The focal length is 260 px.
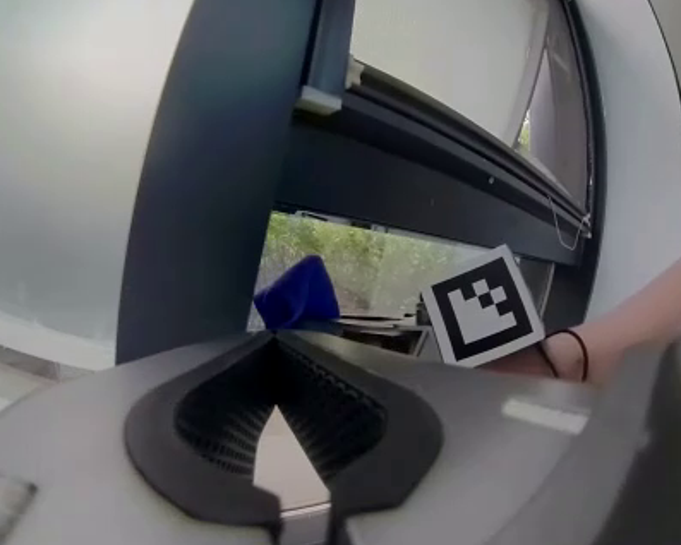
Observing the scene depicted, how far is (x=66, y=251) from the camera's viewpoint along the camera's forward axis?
0.152 meters

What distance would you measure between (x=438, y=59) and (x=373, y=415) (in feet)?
2.263

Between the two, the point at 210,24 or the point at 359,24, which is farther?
the point at 359,24

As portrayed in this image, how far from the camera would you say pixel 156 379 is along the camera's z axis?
6.5 cm

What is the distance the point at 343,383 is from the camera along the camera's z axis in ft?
0.264

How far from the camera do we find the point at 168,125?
10.1 centimetres

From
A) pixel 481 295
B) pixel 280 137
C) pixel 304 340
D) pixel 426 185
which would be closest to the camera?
pixel 304 340

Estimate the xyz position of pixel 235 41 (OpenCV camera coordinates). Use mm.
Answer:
(-55, -132, 103)

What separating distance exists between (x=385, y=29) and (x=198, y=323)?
605mm

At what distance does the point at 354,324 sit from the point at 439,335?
74mm

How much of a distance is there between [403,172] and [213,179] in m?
0.176

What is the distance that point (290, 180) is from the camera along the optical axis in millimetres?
182

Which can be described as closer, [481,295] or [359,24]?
[481,295]

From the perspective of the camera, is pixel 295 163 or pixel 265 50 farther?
pixel 295 163

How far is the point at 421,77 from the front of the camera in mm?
471

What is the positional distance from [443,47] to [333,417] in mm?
723

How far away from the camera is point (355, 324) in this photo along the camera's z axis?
8.84 inches

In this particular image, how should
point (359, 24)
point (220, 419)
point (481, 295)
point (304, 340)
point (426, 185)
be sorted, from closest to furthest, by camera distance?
point (220, 419) → point (304, 340) → point (481, 295) → point (426, 185) → point (359, 24)

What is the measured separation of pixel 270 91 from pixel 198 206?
0.266 feet

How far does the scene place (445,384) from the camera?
7.7 cm

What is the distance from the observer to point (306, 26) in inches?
4.70

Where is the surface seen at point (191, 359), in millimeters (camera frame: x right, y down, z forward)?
(-49, 32, 80)

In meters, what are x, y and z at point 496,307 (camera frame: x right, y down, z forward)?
(0.100, 0.025, 0.166)
